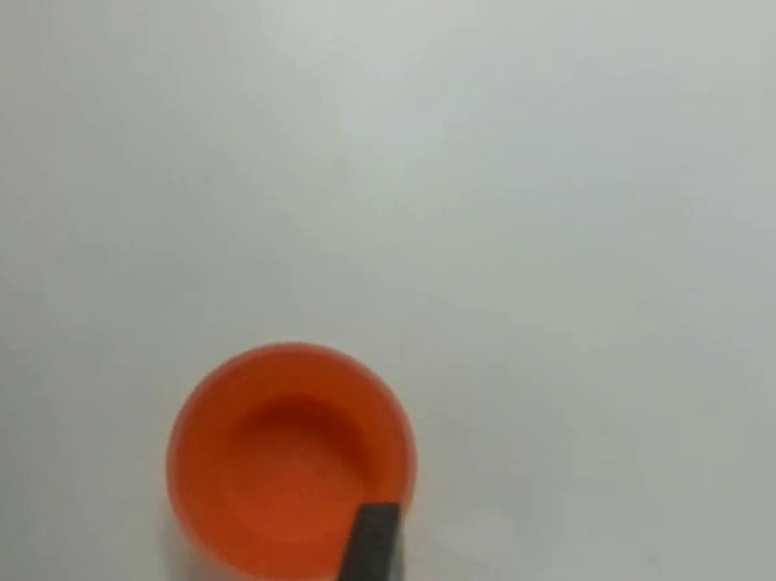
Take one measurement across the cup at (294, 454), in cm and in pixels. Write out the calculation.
Actual size ≈ 6.5 cm
Edges: (197, 550), (376, 375)
Size in the image = √((376 - 197)² + (550 - 375)²) = 250 px
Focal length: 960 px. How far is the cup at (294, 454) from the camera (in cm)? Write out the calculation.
Distance from the camera = focal length · actual size / size in the image = 960 · 6.5 / 250 = 25.0 cm
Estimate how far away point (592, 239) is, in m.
0.29
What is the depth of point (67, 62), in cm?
26.4
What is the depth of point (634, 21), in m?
0.29
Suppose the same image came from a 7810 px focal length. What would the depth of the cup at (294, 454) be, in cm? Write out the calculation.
Distance from the camera = focal length · actual size / size in the image = 7810 · 6.5 / 250 = 203.1 cm
